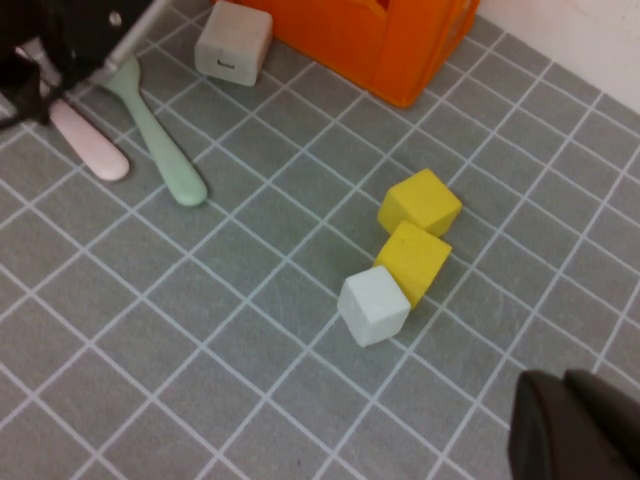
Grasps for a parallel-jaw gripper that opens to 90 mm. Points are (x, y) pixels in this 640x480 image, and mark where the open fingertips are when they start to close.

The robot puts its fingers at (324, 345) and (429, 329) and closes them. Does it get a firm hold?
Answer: Yes

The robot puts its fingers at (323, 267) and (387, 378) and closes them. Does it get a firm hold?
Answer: Yes

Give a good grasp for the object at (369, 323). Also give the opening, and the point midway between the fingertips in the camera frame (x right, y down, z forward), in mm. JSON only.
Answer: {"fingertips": [[321, 275], [412, 360]], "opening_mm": 77, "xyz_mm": [30, 40, 378]}

